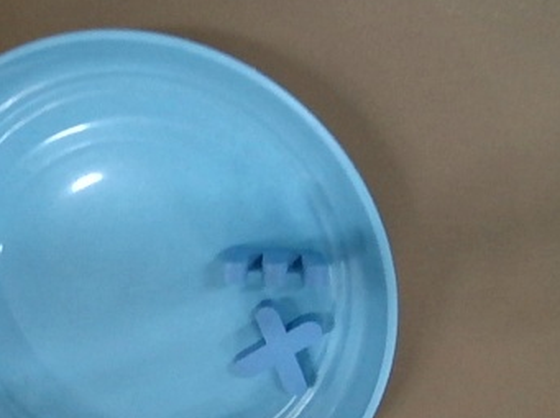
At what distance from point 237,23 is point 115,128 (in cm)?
5.9

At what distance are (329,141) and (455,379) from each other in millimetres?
109

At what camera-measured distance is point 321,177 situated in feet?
0.74

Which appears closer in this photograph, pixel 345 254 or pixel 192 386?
pixel 345 254

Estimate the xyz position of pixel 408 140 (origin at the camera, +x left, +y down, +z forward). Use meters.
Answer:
(-0.044, -0.024, 0.233)

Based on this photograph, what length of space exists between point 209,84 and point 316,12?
0.148 feet

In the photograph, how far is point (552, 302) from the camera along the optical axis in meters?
0.24

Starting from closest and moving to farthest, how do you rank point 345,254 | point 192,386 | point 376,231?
point 376,231, point 345,254, point 192,386

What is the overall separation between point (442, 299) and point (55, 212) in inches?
6.00

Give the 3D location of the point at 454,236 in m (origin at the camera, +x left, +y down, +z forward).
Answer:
(-0.061, 0.010, 0.239)

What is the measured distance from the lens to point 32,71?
8.47 inches

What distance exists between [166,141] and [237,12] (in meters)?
0.05

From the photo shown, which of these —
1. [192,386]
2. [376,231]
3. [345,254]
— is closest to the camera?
[376,231]

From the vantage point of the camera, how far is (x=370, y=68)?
22.9cm

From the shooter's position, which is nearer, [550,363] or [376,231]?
[376,231]

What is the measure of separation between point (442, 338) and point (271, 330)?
0.211 ft

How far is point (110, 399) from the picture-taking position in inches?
10.29

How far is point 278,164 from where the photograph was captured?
0.23m

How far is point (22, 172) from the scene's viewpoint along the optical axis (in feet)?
0.79

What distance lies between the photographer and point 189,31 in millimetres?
230

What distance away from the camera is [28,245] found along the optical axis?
24.9cm

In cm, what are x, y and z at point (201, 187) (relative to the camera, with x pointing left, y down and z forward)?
(3.0, -0.8, 23.9)
